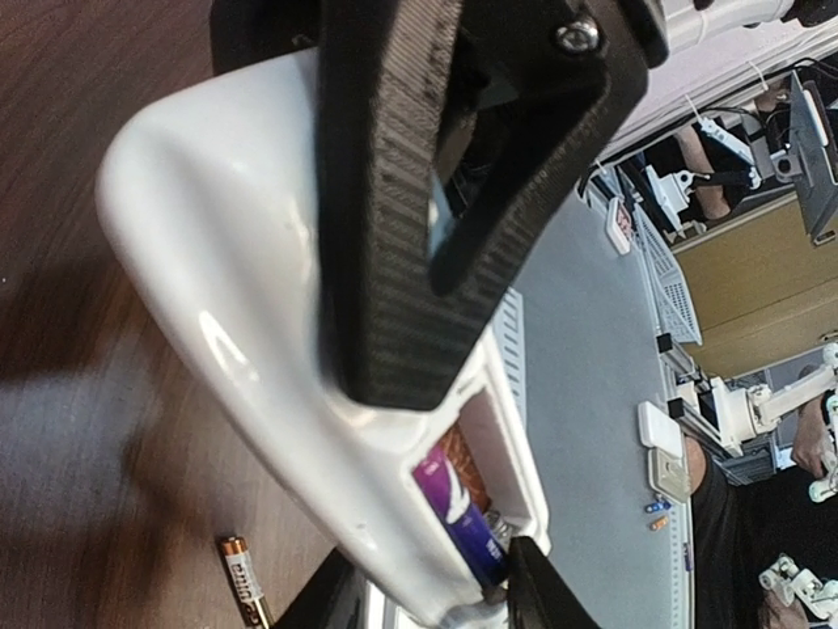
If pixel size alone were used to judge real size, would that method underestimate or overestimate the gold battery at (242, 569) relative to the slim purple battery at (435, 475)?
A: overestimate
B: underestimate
B: underestimate
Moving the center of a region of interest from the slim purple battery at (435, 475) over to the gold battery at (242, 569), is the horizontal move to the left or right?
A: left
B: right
A: left
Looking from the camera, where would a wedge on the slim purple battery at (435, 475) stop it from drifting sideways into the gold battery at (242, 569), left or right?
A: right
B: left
B: left
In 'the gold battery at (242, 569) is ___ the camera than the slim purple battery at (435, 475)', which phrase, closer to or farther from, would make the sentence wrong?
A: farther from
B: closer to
B: closer to
